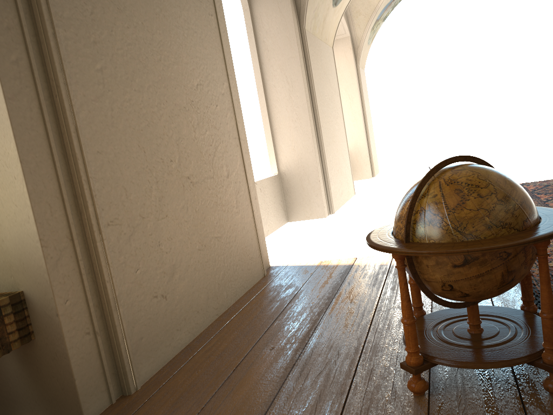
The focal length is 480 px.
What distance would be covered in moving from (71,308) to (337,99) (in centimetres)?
1094

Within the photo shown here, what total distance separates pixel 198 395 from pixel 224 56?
171 inches

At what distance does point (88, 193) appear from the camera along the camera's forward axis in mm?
3584

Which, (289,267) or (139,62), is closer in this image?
(139,62)

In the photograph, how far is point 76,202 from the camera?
3.58m

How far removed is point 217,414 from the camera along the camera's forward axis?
3257mm

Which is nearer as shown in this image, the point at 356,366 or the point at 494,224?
the point at 494,224

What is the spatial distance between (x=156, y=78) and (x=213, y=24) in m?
1.80

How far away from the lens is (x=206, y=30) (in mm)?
5838

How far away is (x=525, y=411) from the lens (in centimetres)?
272

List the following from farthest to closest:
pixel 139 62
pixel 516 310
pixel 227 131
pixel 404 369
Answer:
pixel 227 131 → pixel 139 62 → pixel 516 310 → pixel 404 369

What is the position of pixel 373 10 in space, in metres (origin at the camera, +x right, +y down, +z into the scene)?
(3.39, -7.22, 16.74)

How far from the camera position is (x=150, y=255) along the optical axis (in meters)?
4.22

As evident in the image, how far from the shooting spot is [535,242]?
2.57m

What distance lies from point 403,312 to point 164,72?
3.35 meters

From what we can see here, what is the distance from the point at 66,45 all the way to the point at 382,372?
333 centimetres

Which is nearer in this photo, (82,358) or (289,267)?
(82,358)

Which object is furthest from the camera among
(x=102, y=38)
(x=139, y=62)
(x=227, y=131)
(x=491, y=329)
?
(x=227, y=131)

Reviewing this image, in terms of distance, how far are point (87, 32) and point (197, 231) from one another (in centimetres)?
216

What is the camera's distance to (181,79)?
5128mm

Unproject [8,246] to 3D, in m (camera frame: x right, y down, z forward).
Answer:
(-1.86, 0.21, 3.32)

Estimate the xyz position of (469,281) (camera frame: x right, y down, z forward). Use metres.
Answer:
(1.15, 0.38, 2.85)

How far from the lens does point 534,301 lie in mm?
4124
